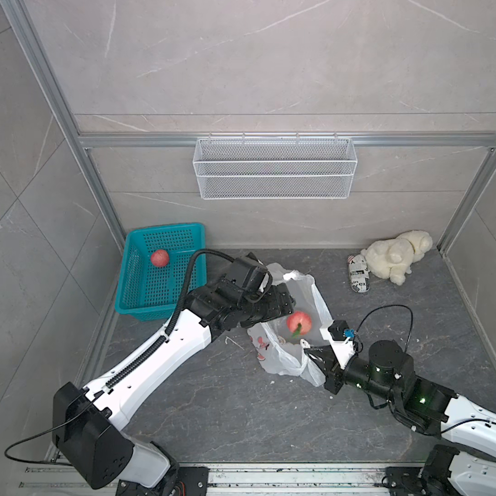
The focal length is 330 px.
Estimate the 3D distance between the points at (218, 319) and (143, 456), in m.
0.27
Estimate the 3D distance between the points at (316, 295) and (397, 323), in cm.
37.9
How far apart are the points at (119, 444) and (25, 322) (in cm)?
52.3
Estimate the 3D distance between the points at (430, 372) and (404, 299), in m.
0.25
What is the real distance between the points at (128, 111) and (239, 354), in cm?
73.3
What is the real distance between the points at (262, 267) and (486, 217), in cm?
87.7
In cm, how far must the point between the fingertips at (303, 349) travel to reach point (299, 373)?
5.8
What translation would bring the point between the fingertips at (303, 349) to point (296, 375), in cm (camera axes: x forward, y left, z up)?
1.6, 1.5, -6.2
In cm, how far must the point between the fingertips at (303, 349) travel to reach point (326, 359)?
7.8
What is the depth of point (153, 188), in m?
1.07
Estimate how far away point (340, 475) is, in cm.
77.5
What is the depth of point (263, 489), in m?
0.76
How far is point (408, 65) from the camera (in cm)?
80.6
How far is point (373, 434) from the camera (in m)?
0.83
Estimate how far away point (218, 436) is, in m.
0.83
